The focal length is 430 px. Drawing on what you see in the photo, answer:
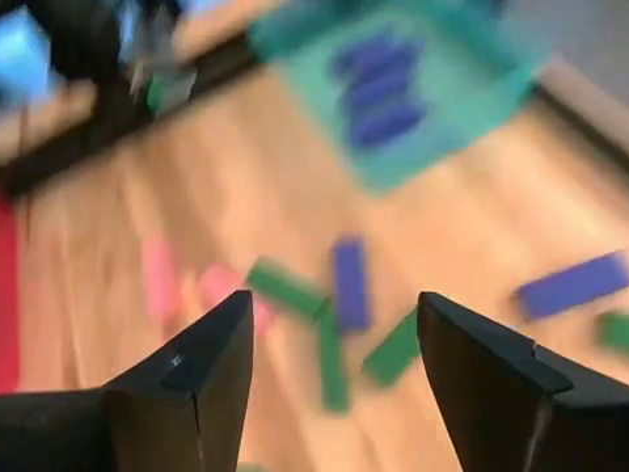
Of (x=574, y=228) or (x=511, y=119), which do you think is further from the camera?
(x=511, y=119)

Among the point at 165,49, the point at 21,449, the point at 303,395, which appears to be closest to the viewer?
the point at 21,449

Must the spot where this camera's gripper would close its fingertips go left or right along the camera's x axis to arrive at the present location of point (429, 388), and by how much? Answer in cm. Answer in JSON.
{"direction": "right", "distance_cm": 7.4}

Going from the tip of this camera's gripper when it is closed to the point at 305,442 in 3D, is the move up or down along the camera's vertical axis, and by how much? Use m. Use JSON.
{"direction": "down", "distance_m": 0.134}

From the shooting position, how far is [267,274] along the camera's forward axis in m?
0.377

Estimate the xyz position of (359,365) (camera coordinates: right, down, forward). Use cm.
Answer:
(3.5, 10.0, 33.0)

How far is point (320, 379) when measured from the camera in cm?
33.2

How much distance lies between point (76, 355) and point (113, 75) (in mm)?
300

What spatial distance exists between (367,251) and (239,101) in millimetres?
258

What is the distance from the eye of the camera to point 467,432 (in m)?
0.083

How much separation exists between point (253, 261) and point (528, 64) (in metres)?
0.289

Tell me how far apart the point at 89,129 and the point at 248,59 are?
216mm

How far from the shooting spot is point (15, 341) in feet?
1.349

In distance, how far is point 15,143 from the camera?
0.577 m

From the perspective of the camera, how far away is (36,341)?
41.6 cm

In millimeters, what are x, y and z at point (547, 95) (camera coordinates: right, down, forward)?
(215, -130, 394)

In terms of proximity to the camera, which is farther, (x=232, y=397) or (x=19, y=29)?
(x=19, y=29)

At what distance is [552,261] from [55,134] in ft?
1.912

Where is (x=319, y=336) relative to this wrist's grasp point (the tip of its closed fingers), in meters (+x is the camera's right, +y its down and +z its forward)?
(-0.005, 0.063, 0.239)

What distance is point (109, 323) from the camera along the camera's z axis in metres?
0.405

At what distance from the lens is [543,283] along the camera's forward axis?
0.312 m

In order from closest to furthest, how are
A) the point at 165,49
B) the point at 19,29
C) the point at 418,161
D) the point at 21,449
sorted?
the point at 21,449
the point at 418,161
the point at 165,49
the point at 19,29

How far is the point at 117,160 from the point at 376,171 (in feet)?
1.048

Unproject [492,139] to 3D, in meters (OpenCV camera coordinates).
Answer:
(0.165, -0.089, 0.396)

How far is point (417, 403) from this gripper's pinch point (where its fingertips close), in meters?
0.233

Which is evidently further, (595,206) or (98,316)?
(98,316)

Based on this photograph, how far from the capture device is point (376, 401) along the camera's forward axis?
1.033 feet
